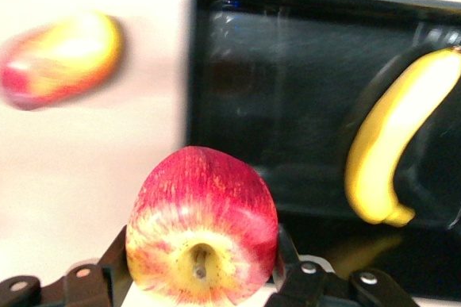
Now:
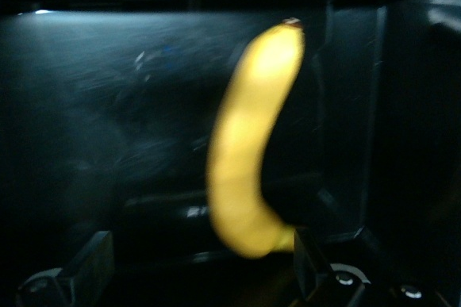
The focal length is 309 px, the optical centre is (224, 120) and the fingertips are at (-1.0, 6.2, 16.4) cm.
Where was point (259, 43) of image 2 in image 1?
[428, 60]
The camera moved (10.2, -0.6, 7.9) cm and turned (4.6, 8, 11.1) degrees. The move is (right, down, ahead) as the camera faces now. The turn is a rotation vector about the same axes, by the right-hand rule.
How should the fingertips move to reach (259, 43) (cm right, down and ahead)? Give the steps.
Match in image 1: (428, 60)
Lens distortion: small
With the camera's turn undone = (428, 60) rotated by (-4.6, -8, -11.1) degrees = (357, 58)
Disparity in x = 357 − 259 = 98 px
Pixels from centre = 357 − 224 = 133 px
Depth = (focal length × move right − pixels from centre × move ahead) / disparity = (309 × 10.2 − 133 × 7.9) / 98 = (3151.8 − 1050.7) / 98 = 2101.1 / 98 = 21.4 cm
Right of the camera = (x − centre x) × depth / focal length = (259 − 224) × 21.4 / 309 = 2.4 cm
Down from the camera = (y − centre y) × depth / focal length = (43 − 120) × 21.4 / 309 = -5.3 cm
From the fingertips = (right, down, depth) − fingertips = (2.4, -5.3, 21.4) − (-1.0, 6.2, 16.4) = (3.4, -11.5, 5.0) cm
Is that point where the fingertips would close? no
